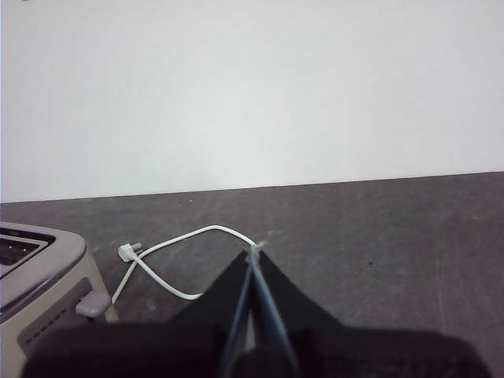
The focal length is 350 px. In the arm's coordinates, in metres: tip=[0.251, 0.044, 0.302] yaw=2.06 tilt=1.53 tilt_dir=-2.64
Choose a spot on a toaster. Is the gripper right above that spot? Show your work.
Toaster: at (39, 276)
Spot straight below the gripper: below the image
Gap right in the image: about -0.220 m
Gap up in the image: about 0.161 m
Image right, in the arm's axes = (cos(yaw), sin(yaw)) = (cos(2.06), sin(2.06)) = (-0.470, 0.883)
Image up, in the arm's axes = (-sin(yaw), cos(yaw)) = (-0.883, -0.470)
Move = gap right * image right + gap up * image up = -0.220 * (-0.470, 0.883) + 0.161 * (-0.883, -0.470) = (-0.039, -0.270) m
Target = tip + move = (0.251, 0.044) + (-0.039, -0.270) = (0.212, -0.226) m
Distance to move = sqrt((-0.039)^2 + (-0.270)^2) = 0.273 m
Lined up (within 0.02 m)? 0.273 >= 0.02, so no
